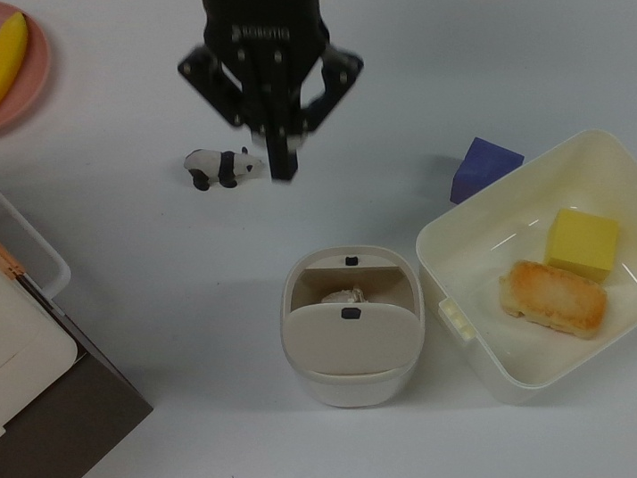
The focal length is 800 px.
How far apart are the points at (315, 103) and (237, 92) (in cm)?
6.7
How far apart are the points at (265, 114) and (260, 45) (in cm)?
5.1
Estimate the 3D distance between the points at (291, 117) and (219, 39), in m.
0.07
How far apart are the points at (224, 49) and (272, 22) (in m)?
0.06
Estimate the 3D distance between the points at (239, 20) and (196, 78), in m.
0.08
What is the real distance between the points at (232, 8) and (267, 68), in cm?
5.6
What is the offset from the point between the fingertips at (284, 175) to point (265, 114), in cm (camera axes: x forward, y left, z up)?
-4.1, 0.7, 4.0
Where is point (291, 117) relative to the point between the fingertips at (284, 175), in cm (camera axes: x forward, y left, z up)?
-4.3, -1.1, 3.8
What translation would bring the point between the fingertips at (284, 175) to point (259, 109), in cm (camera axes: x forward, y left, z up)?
-4.3, 1.1, 4.3
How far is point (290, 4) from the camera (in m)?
0.49
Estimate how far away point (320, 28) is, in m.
0.53
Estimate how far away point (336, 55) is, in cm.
52.7
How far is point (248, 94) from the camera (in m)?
0.54
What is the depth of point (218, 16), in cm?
49.2
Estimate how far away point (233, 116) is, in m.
0.56
